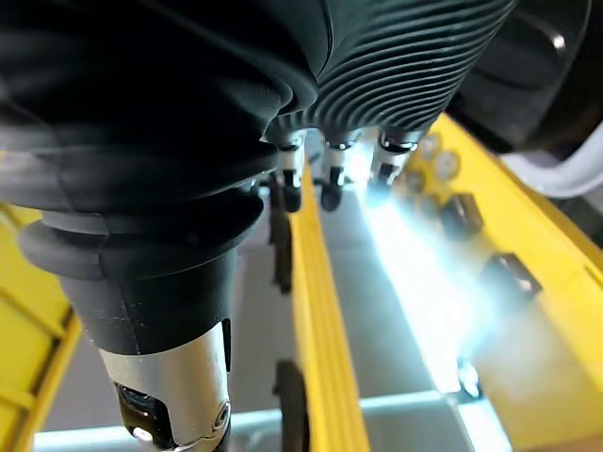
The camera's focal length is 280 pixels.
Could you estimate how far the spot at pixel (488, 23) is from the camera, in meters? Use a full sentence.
The range from the camera to the spot at pixel (488, 23) is 0.070 meters.
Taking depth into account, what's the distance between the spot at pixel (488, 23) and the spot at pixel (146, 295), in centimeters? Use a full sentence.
The spot at pixel (146, 295) lies at a distance from the spot at pixel (488, 23) of about 10.7 centimeters.
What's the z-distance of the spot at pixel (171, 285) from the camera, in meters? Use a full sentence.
In this image, the depth of the spot at pixel (171, 285) is roughly 0.068 meters.
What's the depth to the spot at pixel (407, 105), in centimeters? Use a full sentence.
The spot at pixel (407, 105) is at a depth of 9.8 centimeters.
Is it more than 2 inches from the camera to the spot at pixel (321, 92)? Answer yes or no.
Yes
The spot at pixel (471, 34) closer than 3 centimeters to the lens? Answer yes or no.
No
